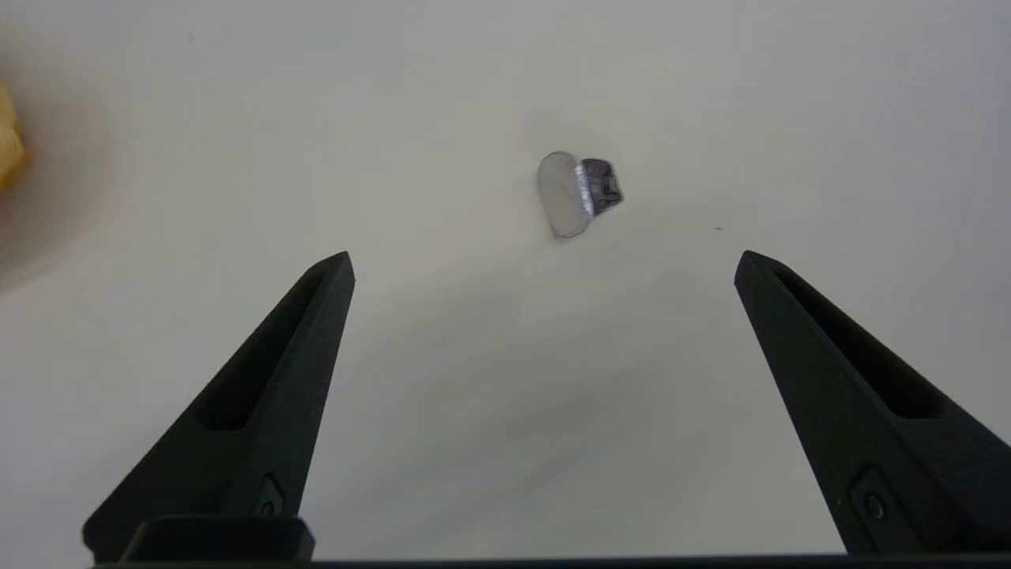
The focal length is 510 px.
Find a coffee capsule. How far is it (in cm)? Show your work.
Pixel: (580, 192)
Edge pixels: (541, 202), (615, 177)
Size in the image = sqrt((615 - 541)^2 + (202 - 177)^2) = 78 px
Real size: about 3.4 cm
Distance from the camera = focal length * real size / size in the image = 510 * 3.4 / 78 = 22.2 cm
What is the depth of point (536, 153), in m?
0.228
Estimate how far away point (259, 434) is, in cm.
7.3
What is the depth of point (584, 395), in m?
0.237
